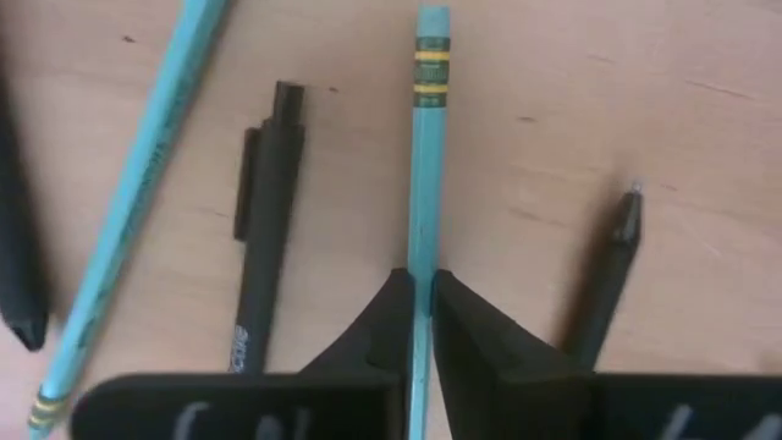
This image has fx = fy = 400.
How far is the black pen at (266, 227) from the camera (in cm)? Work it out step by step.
True span ≈ 1.4 cm
Opposite edges: (234, 223), (287, 231)
Apparent span = √((287 − 234)² + (231 − 223)²) = 54 px
Distance = focal length × true span ÷ apparent span = 400 × 1.4 ÷ 54 = 10.4 cm
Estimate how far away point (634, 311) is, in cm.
11.5
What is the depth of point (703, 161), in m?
0.098
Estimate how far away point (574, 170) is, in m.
0.098
